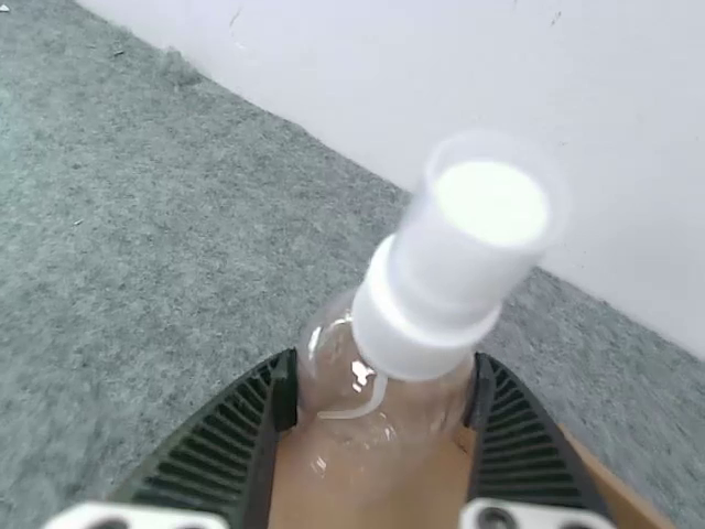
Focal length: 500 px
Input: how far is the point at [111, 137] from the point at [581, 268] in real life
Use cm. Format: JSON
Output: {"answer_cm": 30.9}
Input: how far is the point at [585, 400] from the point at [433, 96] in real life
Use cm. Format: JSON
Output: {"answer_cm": 19.0}
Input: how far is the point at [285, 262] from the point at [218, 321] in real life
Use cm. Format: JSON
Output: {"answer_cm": 5.3}
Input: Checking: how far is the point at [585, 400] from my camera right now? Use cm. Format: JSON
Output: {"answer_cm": 25.9}
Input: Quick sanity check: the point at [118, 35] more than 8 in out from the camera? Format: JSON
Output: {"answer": true}
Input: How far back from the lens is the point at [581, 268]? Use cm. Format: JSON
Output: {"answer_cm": 30.6}
